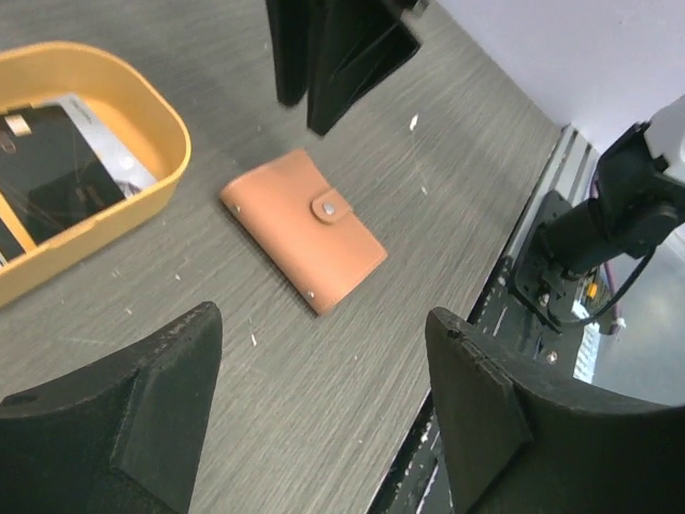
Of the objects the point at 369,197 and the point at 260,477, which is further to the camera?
the point at 369,197

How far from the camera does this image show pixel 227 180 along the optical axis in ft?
1.051

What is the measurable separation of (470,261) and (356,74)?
0.215 metres

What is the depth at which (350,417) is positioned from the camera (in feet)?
0.936

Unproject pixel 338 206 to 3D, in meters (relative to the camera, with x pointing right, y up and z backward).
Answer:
(-0.003, 0.036, -0.332)

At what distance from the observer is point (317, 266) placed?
299 mm

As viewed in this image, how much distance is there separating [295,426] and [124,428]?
19.9cm

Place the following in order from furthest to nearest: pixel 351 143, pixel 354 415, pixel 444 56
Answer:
pixel 444 56 > pixel 351 143 > pixel 354 415

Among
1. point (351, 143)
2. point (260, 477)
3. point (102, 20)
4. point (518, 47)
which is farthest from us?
point (518, 47)

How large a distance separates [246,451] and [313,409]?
4.8 centimetres

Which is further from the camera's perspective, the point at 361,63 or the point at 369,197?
the point at 369,197

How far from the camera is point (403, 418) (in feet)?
1.003

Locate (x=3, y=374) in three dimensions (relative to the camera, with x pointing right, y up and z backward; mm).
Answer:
(-153, -53, -203)

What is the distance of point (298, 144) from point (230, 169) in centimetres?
7.1

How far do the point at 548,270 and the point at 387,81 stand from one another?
0.254m

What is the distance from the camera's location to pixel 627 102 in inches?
25.94

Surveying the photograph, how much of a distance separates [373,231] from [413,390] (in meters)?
0.127

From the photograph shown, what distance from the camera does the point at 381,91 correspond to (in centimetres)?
47.6

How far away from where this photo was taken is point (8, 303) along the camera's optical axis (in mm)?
216

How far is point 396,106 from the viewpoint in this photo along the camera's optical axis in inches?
18.79

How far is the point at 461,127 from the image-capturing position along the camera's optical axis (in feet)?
1.732

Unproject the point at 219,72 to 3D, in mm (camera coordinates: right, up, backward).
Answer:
(-98, 147, -367)

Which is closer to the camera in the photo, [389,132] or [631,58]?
[389,132]
